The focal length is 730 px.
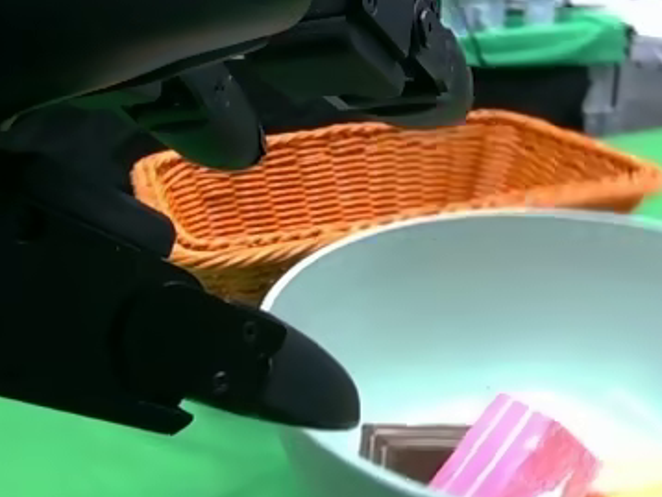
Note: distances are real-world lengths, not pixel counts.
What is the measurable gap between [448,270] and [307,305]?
76mm

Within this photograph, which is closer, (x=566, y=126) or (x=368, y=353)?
(x=368, y=353)

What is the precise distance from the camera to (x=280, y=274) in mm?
347

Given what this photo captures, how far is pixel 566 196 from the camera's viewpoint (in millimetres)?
375

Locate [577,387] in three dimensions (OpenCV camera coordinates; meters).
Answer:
(0.106, 0.059, 0.315)

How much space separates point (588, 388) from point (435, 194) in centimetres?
25.3

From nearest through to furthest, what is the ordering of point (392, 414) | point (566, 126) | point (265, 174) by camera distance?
1. point (392, 414)
2. point (265, 174)
3. point (566, 126)

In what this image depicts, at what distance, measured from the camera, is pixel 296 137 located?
20.31 inches

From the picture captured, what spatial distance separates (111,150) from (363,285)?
0.71 m

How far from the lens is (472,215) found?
0.33 metres

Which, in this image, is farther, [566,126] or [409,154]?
[566,126]

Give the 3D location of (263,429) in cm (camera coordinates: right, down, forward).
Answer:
(-3.2, 8.5, 34.9)

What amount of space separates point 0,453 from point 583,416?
26.2cm

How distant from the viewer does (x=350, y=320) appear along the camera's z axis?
311 millimetres

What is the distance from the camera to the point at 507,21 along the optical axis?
1102 mm

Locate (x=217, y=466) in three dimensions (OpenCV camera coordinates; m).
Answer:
(-0.050, 0.096, 0.327)

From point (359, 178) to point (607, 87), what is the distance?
0.75 m

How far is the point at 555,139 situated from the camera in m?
0.50

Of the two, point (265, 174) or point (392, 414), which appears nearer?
point (392, 414)

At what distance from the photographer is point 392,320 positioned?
32.4cm

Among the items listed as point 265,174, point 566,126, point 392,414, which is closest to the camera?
point 392,414

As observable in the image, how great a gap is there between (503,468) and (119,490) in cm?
17.2

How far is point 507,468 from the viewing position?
0.744 feet
